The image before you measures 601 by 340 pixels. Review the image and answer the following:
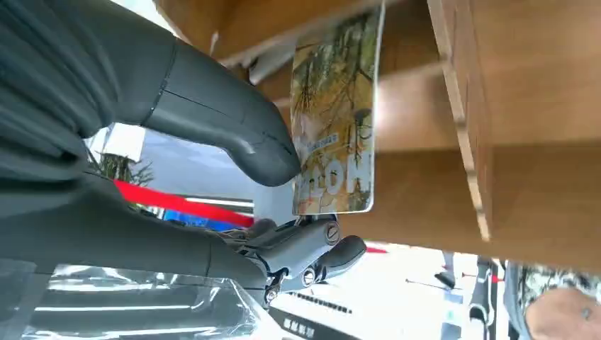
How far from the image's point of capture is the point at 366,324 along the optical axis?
18.187 feet

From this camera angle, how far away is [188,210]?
0.99 m

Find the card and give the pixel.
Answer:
[336, 113]

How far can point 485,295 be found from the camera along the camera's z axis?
1.67 metres

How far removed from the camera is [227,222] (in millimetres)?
1137
